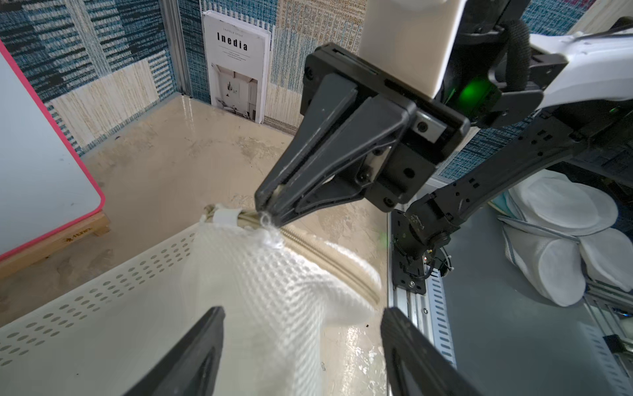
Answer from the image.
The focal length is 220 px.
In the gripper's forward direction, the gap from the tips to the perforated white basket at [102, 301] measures 15 cm.
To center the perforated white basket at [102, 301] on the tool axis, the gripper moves 28 cm to the left and 17 cm down.
